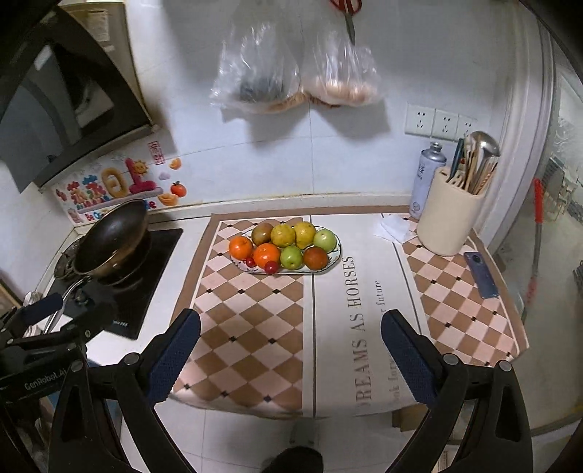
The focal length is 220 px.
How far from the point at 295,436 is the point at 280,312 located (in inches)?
33.16

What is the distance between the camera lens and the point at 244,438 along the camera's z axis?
2.628 ft

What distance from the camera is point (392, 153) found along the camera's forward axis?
1.850ft

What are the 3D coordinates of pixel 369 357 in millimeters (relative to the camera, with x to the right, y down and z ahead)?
(153, 210, 376)

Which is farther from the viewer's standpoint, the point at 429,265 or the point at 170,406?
the point at 170,406

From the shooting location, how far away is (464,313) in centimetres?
39.4

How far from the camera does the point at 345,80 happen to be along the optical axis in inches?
13.76

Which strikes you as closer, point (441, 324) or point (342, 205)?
point (441, 324)

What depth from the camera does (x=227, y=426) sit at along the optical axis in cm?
84.8

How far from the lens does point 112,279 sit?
1.575ft

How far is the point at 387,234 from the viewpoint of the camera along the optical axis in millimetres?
585

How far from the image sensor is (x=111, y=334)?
436 millimetres

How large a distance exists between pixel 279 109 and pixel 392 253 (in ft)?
1.501

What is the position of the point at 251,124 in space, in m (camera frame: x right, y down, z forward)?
(-0.101, -0.324, 0.526)

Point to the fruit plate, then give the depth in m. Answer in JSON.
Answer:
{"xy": [333, 257], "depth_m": 0.537}

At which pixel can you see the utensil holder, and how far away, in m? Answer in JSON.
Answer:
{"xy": [446, 222], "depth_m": 0.457}

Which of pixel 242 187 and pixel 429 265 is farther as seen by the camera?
pixel 242 187

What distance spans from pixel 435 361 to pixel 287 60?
52.1 cm

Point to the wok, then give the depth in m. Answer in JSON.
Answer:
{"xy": [113, 237], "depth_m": 0.601}

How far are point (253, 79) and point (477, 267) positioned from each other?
0.715m
